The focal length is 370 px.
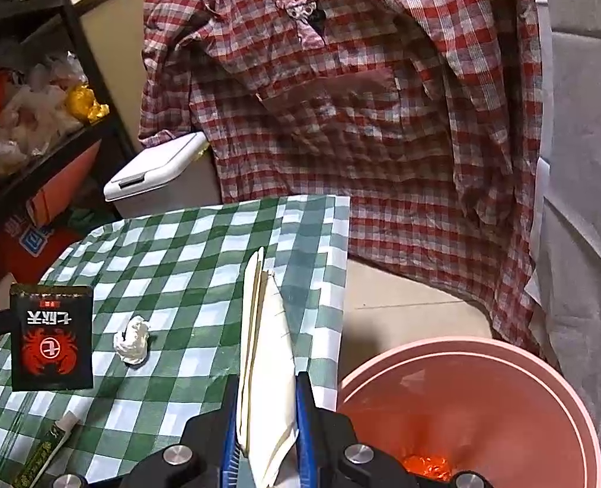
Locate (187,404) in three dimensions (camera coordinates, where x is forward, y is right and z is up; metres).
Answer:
(0.264, -0.091, -0.128)

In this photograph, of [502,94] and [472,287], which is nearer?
[502,94]

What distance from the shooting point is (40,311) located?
0.227 meters

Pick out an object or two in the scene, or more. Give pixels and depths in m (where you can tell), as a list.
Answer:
- folded white paper [267, 348]: 0.117 m
- pink bin [581, 425]
- sachet [51, 337]: 0.231 m
- green tube [41, 457]: 0.227 m
- crumpled tissue [133, 340]: 0.300 m

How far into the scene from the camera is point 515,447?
11.11 inches

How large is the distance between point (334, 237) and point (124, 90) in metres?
0.714

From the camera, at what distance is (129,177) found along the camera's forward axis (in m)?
0.685

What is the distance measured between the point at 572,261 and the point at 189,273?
1.416ft

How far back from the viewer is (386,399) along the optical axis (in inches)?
12.42

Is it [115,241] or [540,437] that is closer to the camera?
[540,437]

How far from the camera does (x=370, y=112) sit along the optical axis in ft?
1.964

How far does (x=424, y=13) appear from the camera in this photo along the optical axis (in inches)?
14.67

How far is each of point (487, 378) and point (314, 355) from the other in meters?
0.172

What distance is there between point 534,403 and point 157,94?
0.876m

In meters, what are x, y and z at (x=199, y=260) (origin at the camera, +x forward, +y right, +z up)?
(0.429, -0.122, -0.018)

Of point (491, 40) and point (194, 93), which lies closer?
point (491, 40)

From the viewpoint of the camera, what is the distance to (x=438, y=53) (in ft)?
1.333

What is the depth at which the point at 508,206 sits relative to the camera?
47.1 cm
